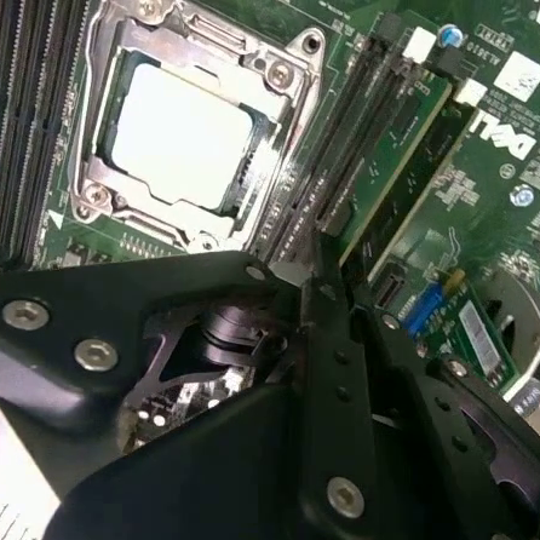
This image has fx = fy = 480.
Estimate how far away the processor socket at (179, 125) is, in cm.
17.0
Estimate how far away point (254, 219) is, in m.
0.186
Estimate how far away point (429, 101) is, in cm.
14.7
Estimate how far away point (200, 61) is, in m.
0.156
